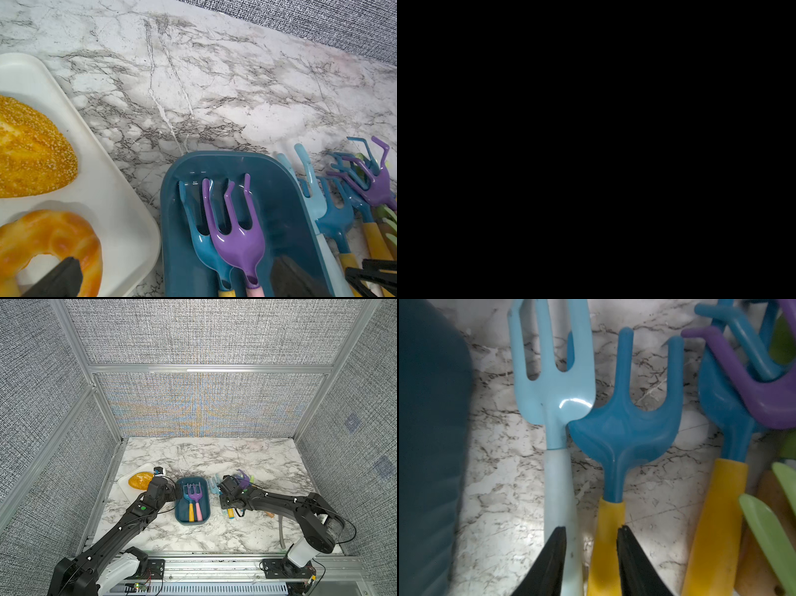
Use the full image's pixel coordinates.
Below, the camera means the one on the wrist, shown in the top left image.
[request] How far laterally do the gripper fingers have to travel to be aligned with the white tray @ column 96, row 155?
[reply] Estimate: 9.2 cm to the left.
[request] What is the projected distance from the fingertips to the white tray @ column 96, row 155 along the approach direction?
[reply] 15.5 cm in the pointing direction.
